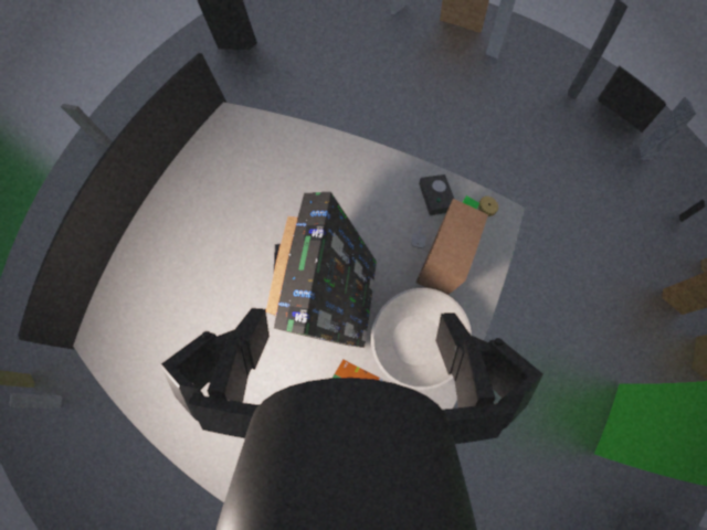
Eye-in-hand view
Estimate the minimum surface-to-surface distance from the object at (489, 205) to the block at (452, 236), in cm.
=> 7.9
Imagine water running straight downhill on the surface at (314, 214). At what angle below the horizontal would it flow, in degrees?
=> 14
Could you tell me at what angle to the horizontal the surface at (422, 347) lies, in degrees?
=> 0
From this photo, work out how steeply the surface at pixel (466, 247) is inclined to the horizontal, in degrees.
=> 0
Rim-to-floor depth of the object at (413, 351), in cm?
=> 5.8
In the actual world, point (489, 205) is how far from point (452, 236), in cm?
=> 20.6
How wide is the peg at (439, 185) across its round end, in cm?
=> 2.9
